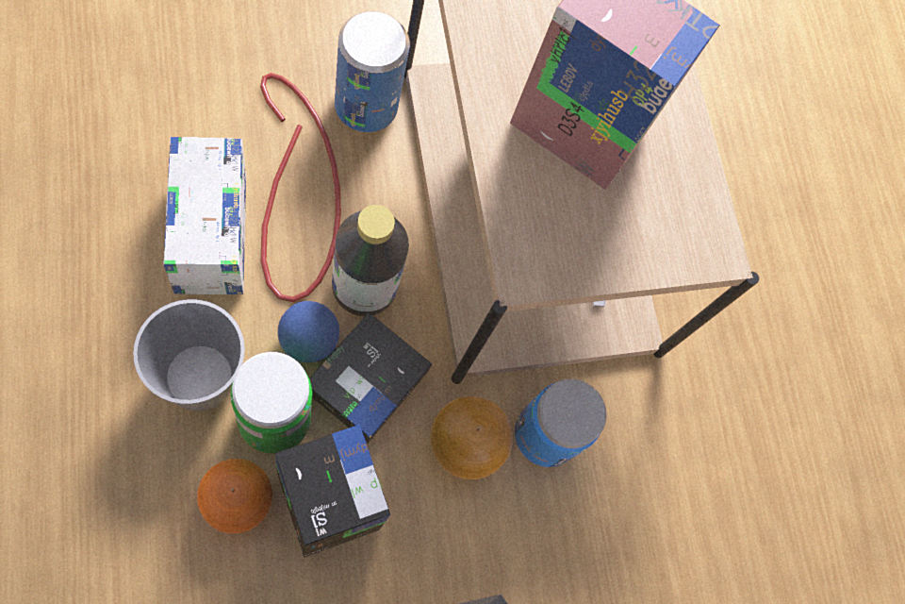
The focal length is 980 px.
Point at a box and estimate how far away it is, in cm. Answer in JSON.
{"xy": [608, 77], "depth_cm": 66.3}
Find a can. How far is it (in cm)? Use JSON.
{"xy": [370, 70], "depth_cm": 89.3}
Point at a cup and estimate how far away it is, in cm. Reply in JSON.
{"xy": [189, 354], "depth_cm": 90.1}
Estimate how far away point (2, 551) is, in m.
0.827
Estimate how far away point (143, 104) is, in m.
0.979
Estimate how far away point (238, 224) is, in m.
0.869
